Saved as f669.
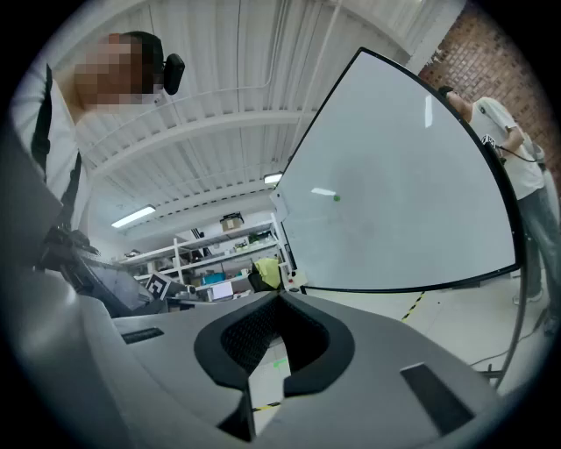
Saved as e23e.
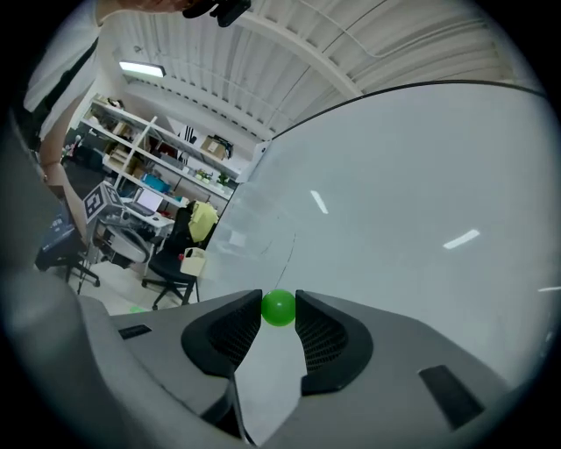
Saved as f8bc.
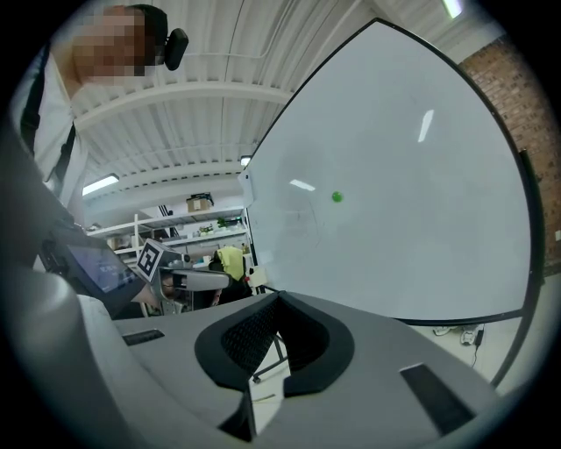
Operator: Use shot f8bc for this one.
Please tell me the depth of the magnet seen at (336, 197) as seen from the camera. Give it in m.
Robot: 0.40 m
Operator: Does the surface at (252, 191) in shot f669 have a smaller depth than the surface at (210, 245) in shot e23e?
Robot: Nope
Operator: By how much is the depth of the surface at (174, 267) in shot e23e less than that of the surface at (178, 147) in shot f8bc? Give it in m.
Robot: 0.60 m
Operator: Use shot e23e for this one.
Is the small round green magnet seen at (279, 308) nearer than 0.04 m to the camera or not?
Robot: Nope
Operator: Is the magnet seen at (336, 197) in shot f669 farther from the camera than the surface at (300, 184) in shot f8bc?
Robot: Yep
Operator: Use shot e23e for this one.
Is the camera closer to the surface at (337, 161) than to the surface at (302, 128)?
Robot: Yep
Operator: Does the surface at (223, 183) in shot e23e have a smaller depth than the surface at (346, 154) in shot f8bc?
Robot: Nope
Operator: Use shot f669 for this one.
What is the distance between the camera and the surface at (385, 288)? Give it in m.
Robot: 0.44 m
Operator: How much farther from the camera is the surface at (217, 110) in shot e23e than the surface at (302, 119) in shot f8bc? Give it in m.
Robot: 1.62 m
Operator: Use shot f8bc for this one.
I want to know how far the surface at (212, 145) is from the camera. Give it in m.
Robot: 2.02 m
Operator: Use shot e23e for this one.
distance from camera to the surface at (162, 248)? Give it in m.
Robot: 1.36 m
